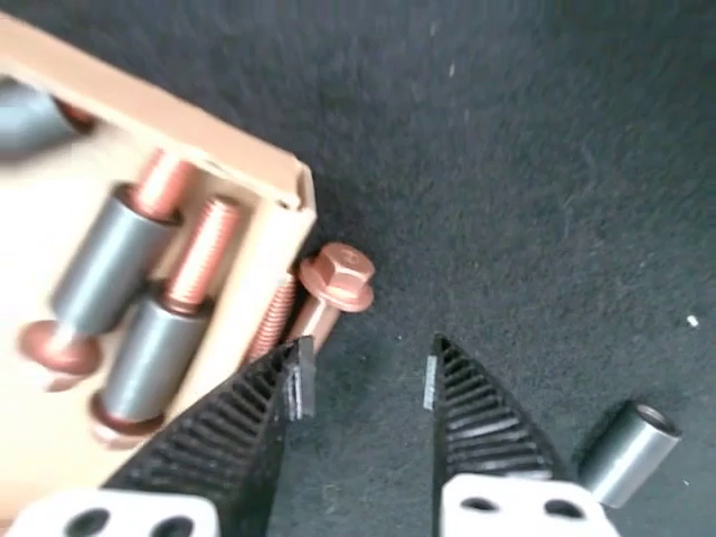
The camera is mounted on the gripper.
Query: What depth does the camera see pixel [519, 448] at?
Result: About 8.6 centimetres from the camera.
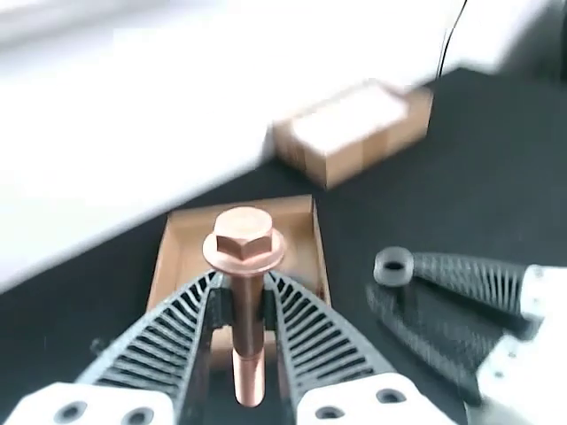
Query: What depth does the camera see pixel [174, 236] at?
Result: About 43.0 centimetres from the camera.
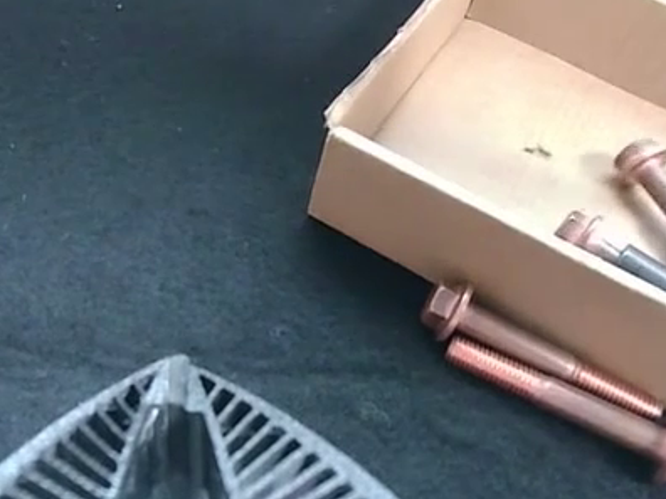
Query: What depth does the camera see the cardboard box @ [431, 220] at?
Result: About 22.8 centimetres from the camera.
